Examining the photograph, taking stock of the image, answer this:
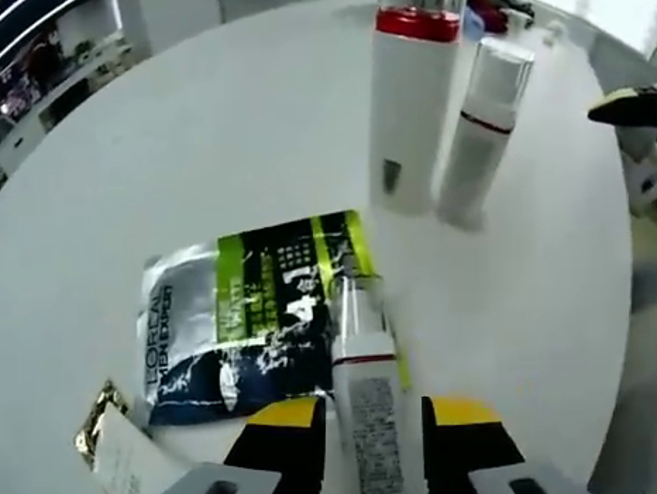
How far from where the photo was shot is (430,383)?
135 millimetres

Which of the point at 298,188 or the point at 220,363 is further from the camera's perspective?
the point at 298,188

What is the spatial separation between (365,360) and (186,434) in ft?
0.360

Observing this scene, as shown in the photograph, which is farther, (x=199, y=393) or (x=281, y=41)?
(x=281, y=41)

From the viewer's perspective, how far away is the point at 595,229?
0.594 ft

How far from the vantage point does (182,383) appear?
141mm

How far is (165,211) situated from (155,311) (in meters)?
0.095

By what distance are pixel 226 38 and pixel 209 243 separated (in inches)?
27.70

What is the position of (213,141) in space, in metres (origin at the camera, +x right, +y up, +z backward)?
(-0.120, 0.109, -0.279)

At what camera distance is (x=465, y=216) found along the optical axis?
18.1 cm

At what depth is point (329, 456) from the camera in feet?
0.386

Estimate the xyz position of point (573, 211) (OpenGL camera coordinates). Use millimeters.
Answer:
(210, 37, -194)

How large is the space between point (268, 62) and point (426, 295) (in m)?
0.445

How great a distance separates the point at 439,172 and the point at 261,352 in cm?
18.6

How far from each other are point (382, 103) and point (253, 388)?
0.162 metres

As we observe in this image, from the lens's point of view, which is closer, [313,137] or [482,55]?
[482,55]

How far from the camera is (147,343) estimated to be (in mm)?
158

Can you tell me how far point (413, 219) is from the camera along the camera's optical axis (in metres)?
0.198

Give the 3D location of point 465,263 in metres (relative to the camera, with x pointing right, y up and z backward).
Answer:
(0.086, -0.009, -0.174)

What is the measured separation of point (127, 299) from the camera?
0.180 m

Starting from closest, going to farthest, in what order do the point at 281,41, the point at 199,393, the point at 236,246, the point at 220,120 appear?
the point at 199,393, the point at 236,246, the point at 220,120, the point at 281,41

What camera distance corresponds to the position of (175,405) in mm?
133

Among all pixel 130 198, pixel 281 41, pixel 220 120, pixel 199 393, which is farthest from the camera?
pixel 281 41
